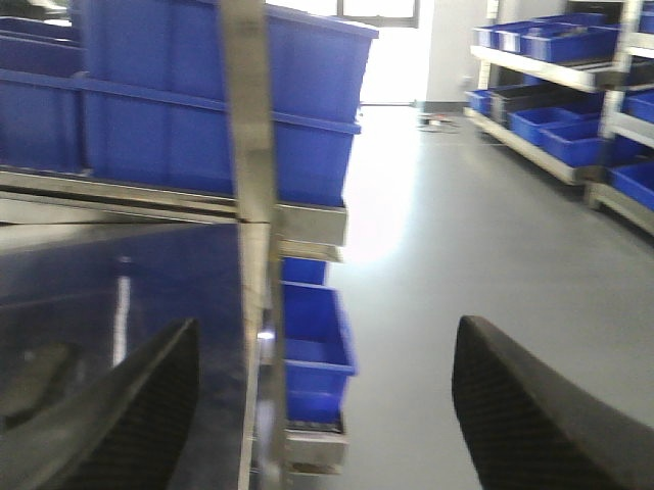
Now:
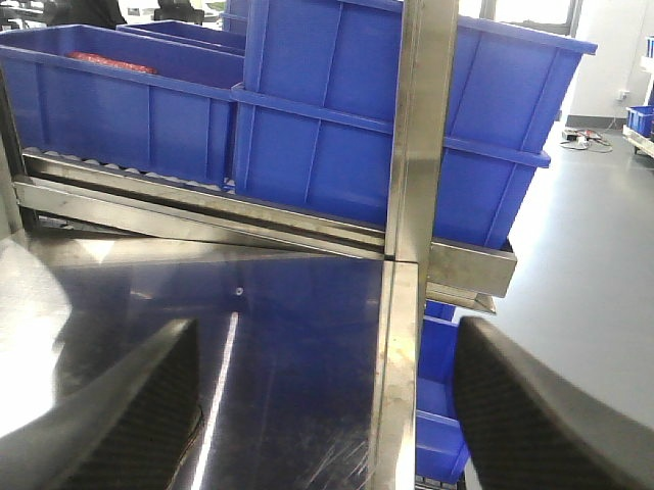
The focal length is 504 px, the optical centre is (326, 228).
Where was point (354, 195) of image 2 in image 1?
[206, 170]
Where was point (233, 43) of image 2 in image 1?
[76, 37]
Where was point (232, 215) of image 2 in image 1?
[91, 197]
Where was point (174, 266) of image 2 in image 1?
[33, 247]
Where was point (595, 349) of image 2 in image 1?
[449, 299]
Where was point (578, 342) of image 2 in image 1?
[436, 295]
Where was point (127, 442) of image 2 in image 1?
on the gripper
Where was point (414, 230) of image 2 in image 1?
[260, 195]
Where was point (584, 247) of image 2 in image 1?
[438, 215]
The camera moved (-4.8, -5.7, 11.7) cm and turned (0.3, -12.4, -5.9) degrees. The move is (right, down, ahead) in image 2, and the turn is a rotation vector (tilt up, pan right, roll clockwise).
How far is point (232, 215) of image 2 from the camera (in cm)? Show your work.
In image 1: (91, 197)
Lens distortion: small
With the camera's turn undone = (91, 197) rotated by (-0.3, 12.4, 5.9) degrees = (217, 185)
Shift in y = 185 - 215 = -30 px
Pixels from centre = 185 - 228 = -43 px
Depth = (focal length · move down - pixels from centre · move ahead) / shift = (504 · (-5.7) - (-43) · 11.7) / (-30) = (-2872.8 - (-503.1)) / (-30) = -2369.7 / (-30) = 79.0 cm
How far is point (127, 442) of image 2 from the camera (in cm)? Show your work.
In image 1: it moves with the camera, so can't triangulate
Estimated depth ≈ 8.0 cm
